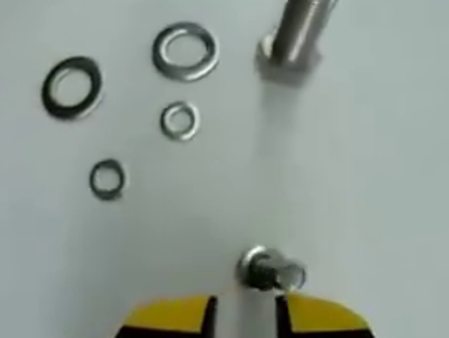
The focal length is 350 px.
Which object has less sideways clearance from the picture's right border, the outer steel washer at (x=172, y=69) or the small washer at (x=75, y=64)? the outer steel washer
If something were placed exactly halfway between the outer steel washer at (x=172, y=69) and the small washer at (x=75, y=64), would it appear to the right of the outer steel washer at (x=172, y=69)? no
